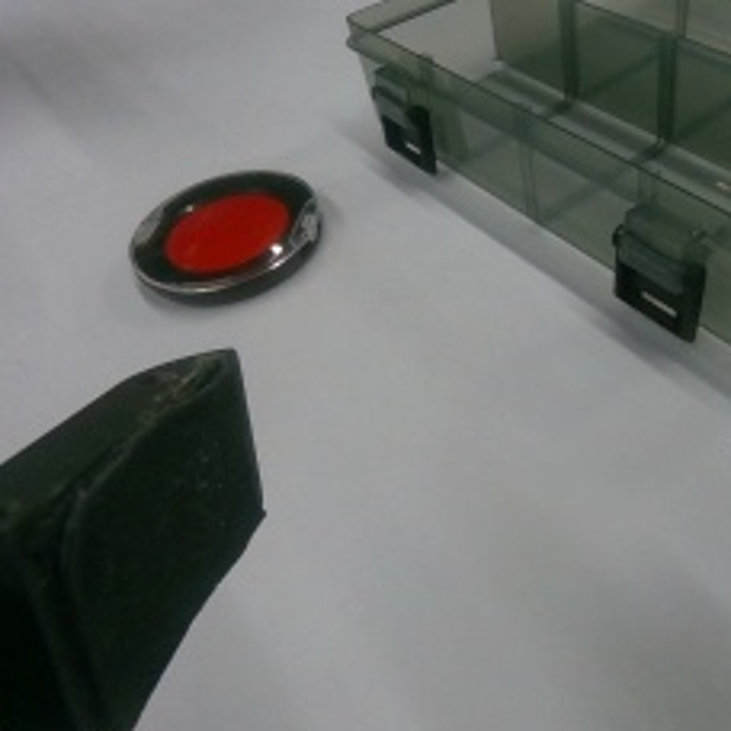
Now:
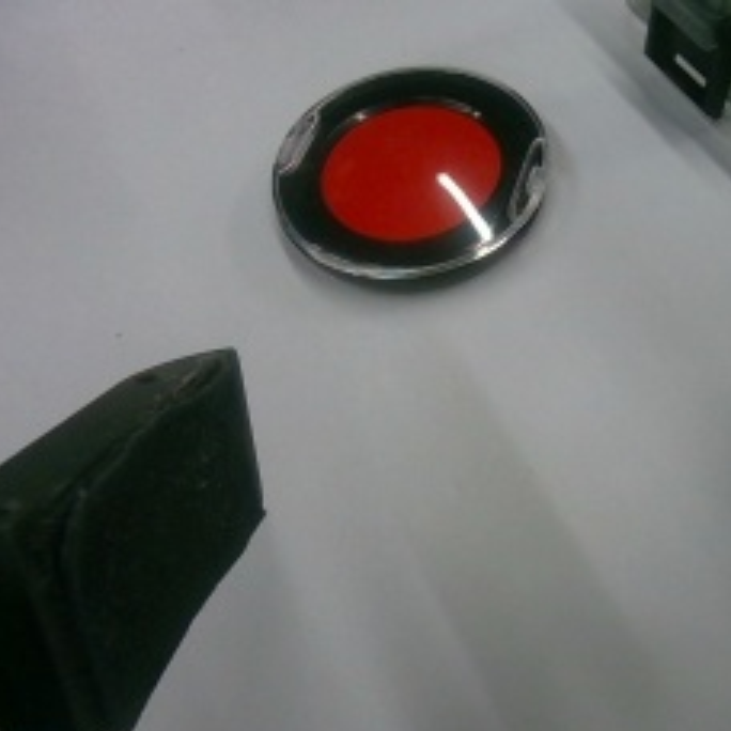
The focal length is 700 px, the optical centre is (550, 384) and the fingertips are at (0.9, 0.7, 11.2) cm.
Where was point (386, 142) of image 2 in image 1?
[209, 219]
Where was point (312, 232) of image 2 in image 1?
[160, 274]
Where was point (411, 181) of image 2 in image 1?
[228, 236]
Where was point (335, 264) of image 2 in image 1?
[176, 288]
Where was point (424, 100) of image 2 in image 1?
[234, 192]
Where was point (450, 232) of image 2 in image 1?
[254, 258]
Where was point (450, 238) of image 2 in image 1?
[254, 260]
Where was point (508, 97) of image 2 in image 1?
[291, 180]
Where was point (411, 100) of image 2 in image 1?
[225, 193]
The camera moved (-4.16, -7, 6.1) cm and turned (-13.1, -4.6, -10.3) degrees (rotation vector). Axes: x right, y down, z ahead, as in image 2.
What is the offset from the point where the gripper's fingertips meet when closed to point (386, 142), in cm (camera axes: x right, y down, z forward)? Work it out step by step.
Match in image 1: (209, 219)
Lens distortion: small
With the camera's turn undone = (209, 219) rotated by (13.1, 4.6, 10.3) degrees = (299, -12)
Parallax in y = -12 - 142 = -154 px
Pixels from centre = -12 - 384 = -396 px
Depth = (focal length * move down - pixels from centre * move ahead) / parallax = (700 * (-7) - (-396) * 6.1) / (-154) = (-4900 - (-2415.6)) / (-154) = -2484.4 / (-154) = 16.1 cm
Right of the camera = (x - centre x) * depth / focal length = (386 - 550) * 16.1 / 700 = -3.8 cm
Down from the camera = (y - centre y) * depth / focal length = (142 - 384) * 16.1 / 700 = -5.6 cm
From the fingertips = (right, down, depth) - fingertips = (-3.8, -5.6, 16.1) - (0.9, 0.7, 11.2) = (-4.7, -6.3, 4.9) cm
Between the fingers? no
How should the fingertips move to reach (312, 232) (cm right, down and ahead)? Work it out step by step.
Match in image 1: (160, 274)
Lens distortion: small
With the camera's turn undone = (160, 274) rotated by (13.1, 4.6, 10.3) degrees = (246, 42)
Parallax in y = 42 - 232 = -190 px
Pixels from centre = 42 - 384 = -342 px
Depth = (focal length * move down - pixels from centre * move ahead) / parallax = (700 * (-7) - (-342) * 6.1) / (-190) = (-4900 - (-2086.2)) / (-190) = -2813.8 / (-190) = 14.8 cm
Right of the camera = (x - centre x) * depth / focal length = (312 - 550) * 14.8 / 700 = -5.0 cm
Down from the camera = (y - centre y) * depth / focal length = (232 - 384) * 14.8 / 700 = -3.2 cm
From the fingertips = (right, down, depth) - fingertips = (-5.0, -3.2, 14.8) - (0.9, 0.7, 11.2) = (-5.9, -3.9, 3.6) cm
Between the fingers? no
